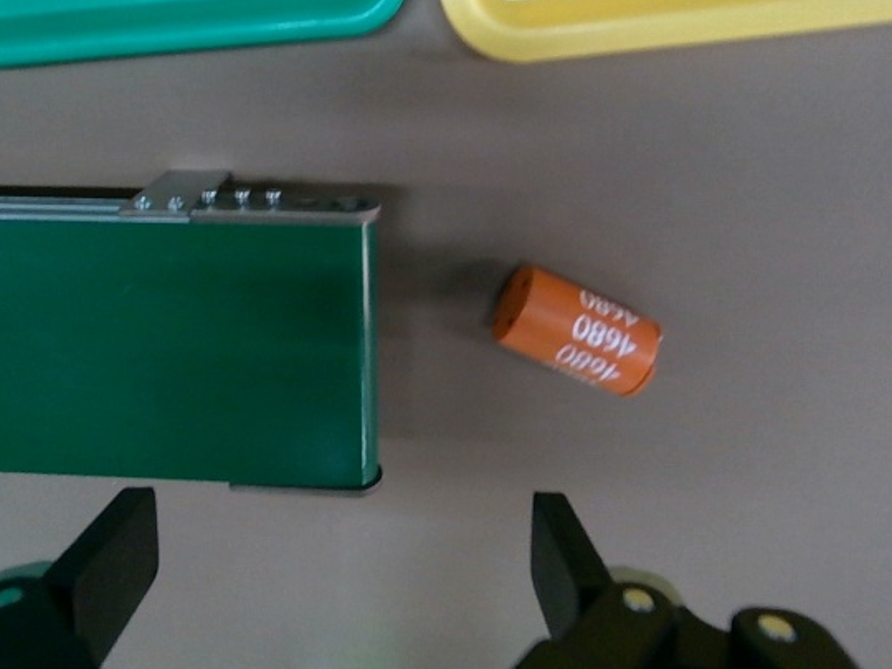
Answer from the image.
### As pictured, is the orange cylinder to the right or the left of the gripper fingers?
right

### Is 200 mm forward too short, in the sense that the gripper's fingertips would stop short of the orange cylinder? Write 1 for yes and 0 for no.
0

